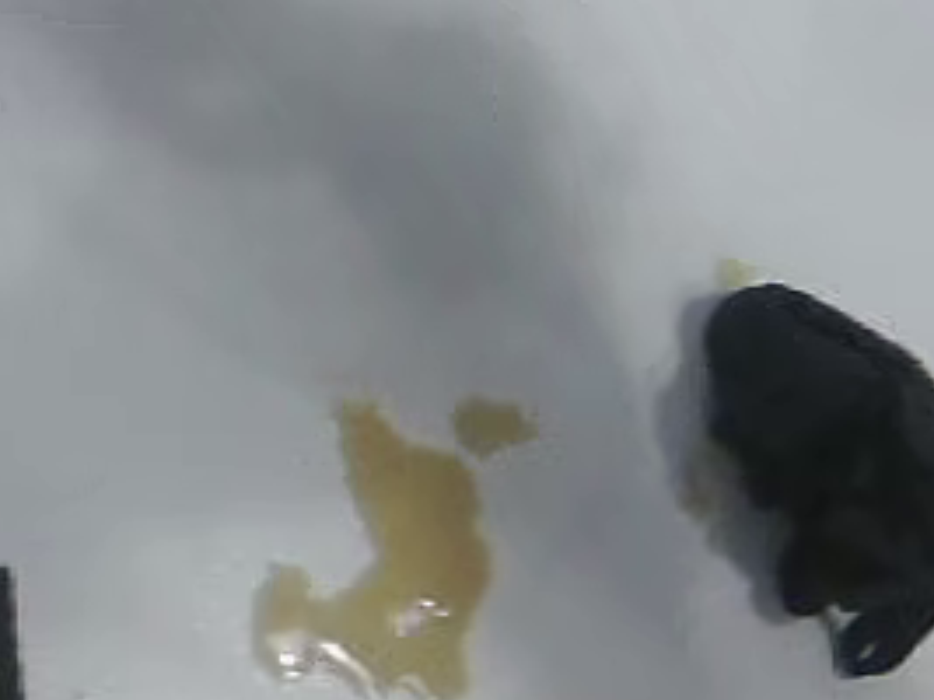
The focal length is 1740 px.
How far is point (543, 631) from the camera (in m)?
0.39
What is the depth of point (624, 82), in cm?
46.6
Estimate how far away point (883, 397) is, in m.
0.43
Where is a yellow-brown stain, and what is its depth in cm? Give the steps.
Location: (393, 631)
Endpoints: (353, 684), (404, 437)
Size in the image = √((404 − 353)² + (684 − 437)²) = 252 px
True size ≈ 5.4 cm
Depth = focal length × true size / size in the image = 1740 × 5.4 / 252 = 37.3 cm
